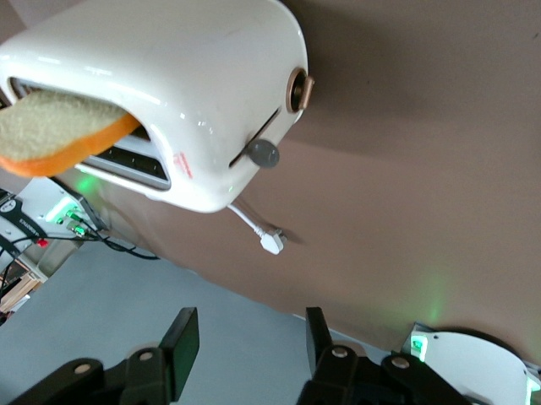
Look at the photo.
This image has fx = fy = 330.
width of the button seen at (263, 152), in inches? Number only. 1.0
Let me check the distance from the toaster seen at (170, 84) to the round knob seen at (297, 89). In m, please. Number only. 0.126
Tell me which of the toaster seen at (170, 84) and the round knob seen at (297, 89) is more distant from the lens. round knob
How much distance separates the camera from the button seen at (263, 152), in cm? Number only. 23.1
